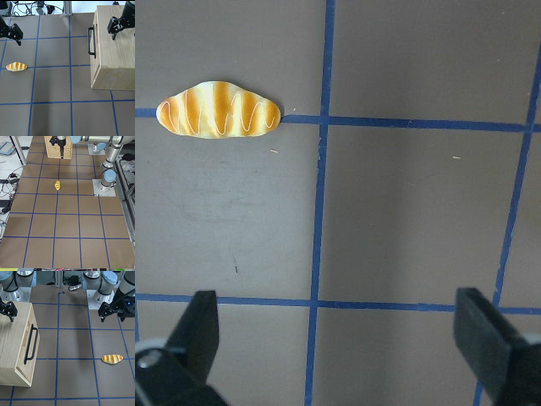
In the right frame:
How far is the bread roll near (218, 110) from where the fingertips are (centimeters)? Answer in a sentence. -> The Euclidean distance from the gripper fingertips to the bread roll near (218, 110) is 31.5 cm.
